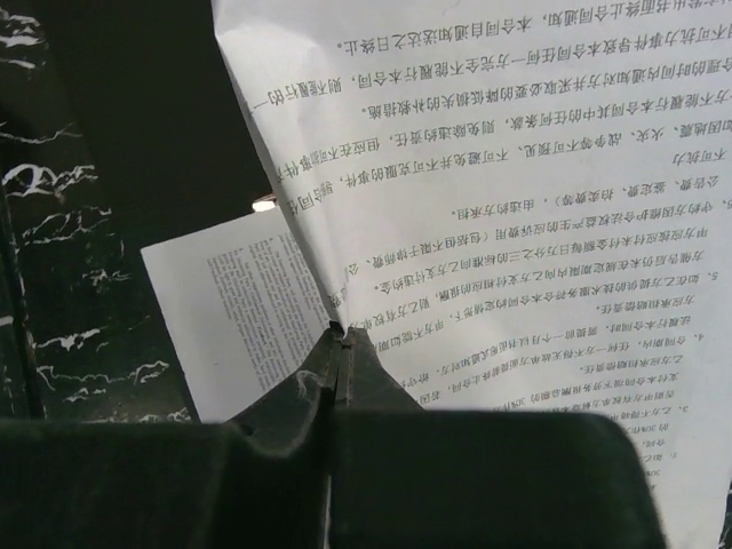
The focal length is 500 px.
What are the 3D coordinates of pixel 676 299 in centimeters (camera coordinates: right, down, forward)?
(11.4, 0.9, 17.9)

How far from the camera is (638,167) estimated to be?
153 mm

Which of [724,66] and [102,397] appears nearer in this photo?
[724,66]

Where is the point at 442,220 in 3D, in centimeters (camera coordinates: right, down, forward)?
(2.2, -1.6, 14.6)

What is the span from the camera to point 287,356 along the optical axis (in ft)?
1.264

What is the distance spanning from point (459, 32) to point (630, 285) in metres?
0.105

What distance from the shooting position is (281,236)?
0.410m

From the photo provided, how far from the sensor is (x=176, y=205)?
1.318ft

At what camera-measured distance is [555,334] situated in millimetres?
174

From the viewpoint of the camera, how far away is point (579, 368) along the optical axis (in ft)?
0.601

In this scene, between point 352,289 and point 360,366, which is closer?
point 360,366

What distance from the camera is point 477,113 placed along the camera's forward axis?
0.139 metres

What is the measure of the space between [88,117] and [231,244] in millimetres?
160

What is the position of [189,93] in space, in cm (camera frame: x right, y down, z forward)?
(-15.3, -15.7, 43.0)

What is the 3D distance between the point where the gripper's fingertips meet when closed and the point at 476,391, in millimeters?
54

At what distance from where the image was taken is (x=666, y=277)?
0.174 meters

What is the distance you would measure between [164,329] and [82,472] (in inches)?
14.58

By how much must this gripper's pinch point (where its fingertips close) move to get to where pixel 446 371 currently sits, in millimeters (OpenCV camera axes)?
(33, 12, 13)

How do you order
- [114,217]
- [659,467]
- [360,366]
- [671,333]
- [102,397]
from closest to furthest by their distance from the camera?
[360,366], [671,333], [659,467], [102,397], [114,217]

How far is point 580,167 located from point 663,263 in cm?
5.3

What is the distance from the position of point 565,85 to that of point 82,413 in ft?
1.193

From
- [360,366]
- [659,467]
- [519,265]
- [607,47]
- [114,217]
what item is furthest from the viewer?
[114,217]

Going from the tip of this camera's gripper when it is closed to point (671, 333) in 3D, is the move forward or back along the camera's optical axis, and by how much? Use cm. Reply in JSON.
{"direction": "forward", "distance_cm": 3.6}

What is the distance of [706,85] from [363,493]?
0.550 feet

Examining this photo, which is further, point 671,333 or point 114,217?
point 114,217

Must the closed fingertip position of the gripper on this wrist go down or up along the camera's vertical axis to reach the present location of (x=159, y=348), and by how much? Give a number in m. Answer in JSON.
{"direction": "down", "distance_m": 0.036}

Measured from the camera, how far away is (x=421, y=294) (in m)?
0.150
